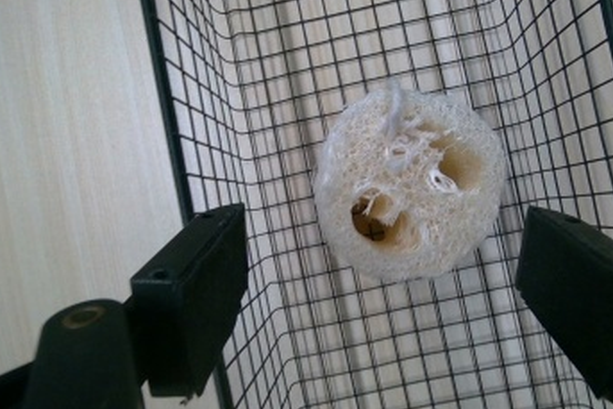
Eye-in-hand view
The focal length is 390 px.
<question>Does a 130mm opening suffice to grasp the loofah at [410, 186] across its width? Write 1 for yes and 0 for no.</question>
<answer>1</answer>
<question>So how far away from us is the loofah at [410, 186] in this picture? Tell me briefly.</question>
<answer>Relative to the camera, the loofah at [410, 186] sits at a depth of 12.0cm.</answer>
